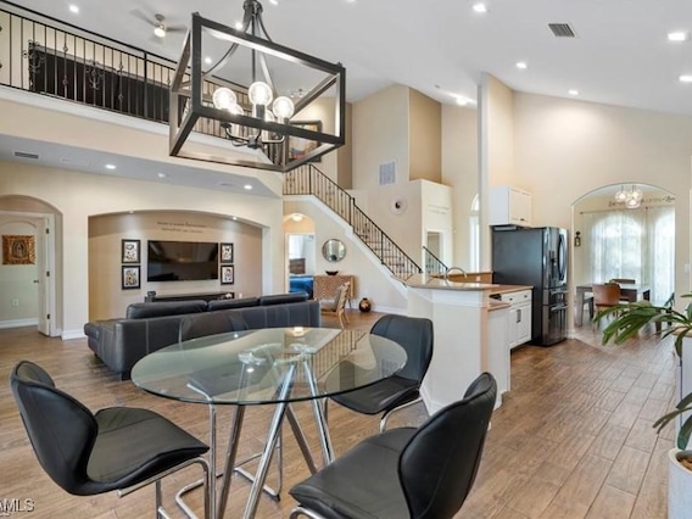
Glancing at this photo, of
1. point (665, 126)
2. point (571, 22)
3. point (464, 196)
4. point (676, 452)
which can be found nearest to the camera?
point (676, 452)

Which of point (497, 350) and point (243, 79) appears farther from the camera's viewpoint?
point (243, 79)

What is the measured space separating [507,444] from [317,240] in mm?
7482

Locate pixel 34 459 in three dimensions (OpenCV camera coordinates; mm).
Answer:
(-2059, 1325, 2482)

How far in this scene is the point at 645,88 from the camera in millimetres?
4820

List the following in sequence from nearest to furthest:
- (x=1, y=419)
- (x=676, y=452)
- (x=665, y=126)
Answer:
(x=676, y=452)
(x=1, y=419)
(x=665, y=126)

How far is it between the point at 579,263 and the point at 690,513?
33.0ft

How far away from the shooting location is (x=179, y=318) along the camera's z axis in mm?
4519

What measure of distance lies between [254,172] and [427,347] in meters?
5.51

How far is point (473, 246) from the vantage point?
10.0 metres

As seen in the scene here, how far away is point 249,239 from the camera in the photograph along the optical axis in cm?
917

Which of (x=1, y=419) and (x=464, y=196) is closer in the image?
(x=1, y=419)

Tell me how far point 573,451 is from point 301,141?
9922 mm

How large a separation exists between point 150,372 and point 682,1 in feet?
14.7

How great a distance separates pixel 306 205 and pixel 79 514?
825 cm

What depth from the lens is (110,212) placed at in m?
6.74

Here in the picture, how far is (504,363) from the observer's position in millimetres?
3497

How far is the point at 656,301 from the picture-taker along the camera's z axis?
9.19 meters

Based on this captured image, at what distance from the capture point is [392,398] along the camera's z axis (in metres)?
2.10

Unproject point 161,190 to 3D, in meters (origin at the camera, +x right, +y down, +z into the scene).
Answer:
(-3.58, -1.33, 7.31)

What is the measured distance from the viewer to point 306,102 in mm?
2905

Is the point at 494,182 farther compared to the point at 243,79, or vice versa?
the point at 243,79

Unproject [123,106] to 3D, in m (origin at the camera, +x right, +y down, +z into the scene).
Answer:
(-4.42, -3.04, 7.48)
